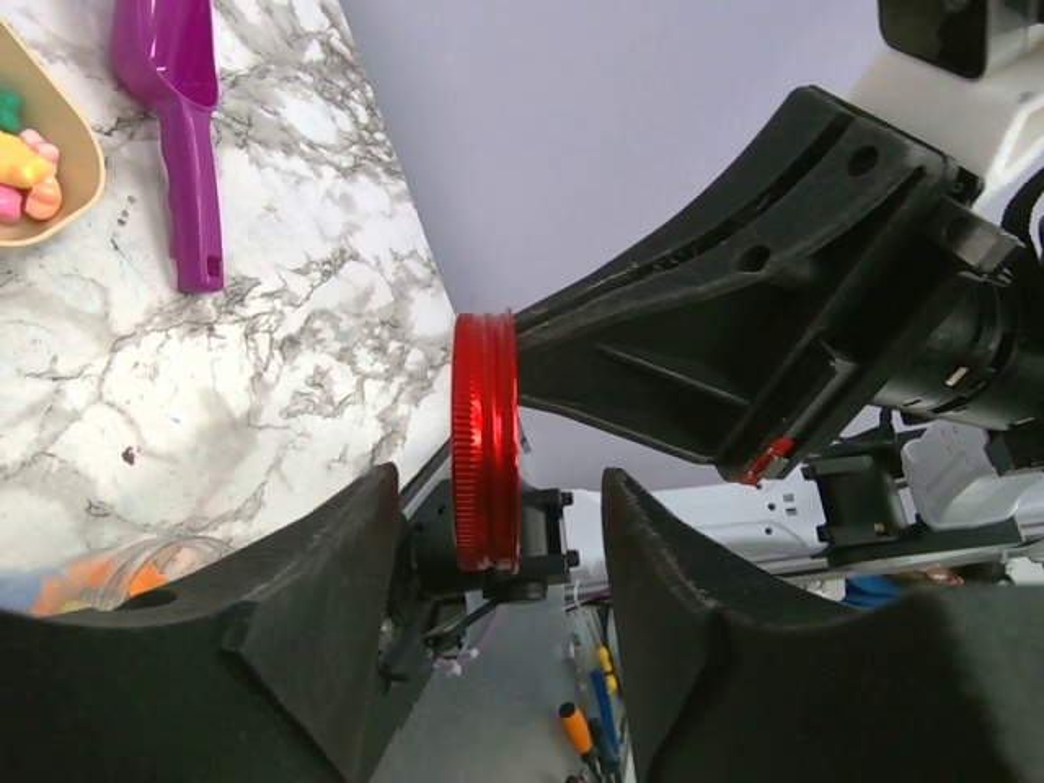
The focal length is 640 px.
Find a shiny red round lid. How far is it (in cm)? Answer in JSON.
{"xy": [483, 436], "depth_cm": 13.7}
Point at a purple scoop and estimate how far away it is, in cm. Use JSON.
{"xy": [160, 44], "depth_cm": 38.2}
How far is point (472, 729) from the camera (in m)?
0.58
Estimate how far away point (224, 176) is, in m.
0.45
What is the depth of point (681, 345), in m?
0.18
